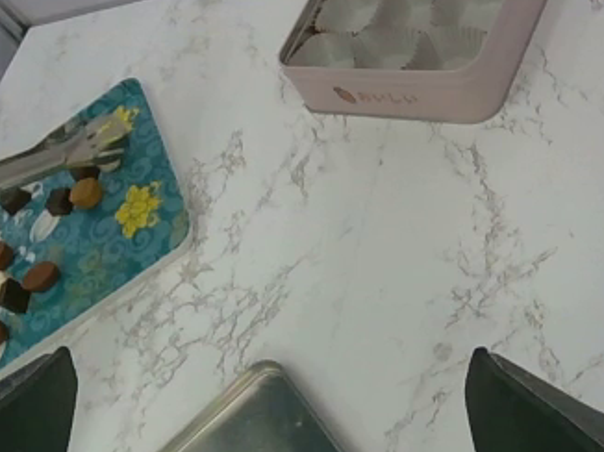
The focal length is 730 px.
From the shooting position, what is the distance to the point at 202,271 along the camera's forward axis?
60.1 cm

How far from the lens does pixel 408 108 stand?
0.57 m

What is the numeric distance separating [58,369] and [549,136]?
0.45 m

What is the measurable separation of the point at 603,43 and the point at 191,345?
0.38 metres

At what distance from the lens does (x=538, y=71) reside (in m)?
0.56

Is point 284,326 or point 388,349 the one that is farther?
point 284,326

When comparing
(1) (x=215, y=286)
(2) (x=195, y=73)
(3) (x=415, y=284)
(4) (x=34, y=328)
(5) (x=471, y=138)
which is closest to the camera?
(3) (x=415, y=284)

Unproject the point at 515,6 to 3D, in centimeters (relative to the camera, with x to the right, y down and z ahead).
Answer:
(15.6, -16.0, 54.4)

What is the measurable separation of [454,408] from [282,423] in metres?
0.12

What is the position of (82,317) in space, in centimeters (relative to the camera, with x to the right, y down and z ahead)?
(-19.4, 8.1, 62.8)

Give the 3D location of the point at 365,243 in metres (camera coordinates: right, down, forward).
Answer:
(0.047, 0.014, 0.541)

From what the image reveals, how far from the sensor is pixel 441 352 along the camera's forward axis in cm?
46.7

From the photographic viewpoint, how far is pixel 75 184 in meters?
0.74

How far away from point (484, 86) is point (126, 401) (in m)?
0.36

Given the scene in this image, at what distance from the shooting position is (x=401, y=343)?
484 mm

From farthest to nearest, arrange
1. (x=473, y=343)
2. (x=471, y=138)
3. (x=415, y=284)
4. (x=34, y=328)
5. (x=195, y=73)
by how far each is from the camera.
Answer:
(x=195, y=73)
(x=34, y=328)
(x=471, y=138)
(x=415, y=284)
(x=473, y=343)

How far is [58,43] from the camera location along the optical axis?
93.4 centimetres

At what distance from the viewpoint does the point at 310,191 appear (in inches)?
23.39

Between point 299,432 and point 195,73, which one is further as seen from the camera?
point 195,73

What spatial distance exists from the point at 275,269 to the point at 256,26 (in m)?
0.30

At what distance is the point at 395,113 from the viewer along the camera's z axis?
590 mm

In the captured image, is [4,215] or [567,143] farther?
[4,215]

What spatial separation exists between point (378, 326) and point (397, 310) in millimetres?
17
